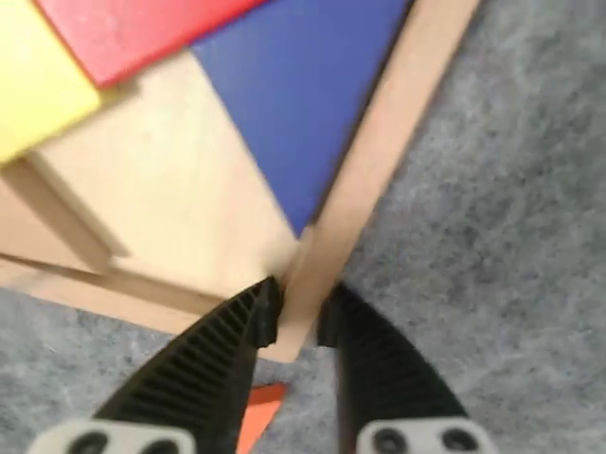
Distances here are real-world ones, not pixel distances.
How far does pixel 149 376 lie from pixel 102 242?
0.055m

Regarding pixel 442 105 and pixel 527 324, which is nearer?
pixel 442 105

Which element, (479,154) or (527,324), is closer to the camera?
(479,154)

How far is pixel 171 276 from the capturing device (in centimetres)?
13.0

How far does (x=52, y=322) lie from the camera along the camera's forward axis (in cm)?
13.3

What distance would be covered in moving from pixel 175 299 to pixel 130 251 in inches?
0.77

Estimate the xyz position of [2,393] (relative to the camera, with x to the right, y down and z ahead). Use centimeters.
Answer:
(-11.2, 6.0, 15.2)

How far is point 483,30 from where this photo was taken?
0.087m

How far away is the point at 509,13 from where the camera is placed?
0.281ft

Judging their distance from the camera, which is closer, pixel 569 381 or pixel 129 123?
pixel 129 123

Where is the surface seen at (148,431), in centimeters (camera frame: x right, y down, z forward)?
(-2.7, 3.4, 7.1)

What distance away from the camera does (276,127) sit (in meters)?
0.099

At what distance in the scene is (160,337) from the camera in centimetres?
13.5

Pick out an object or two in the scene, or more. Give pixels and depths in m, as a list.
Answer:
- tray (379, 161): 0.096 m

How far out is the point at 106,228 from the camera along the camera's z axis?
0.400ft

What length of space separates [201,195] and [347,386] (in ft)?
0.205

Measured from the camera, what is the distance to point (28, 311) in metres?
0.132

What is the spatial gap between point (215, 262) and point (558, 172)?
0.307ft
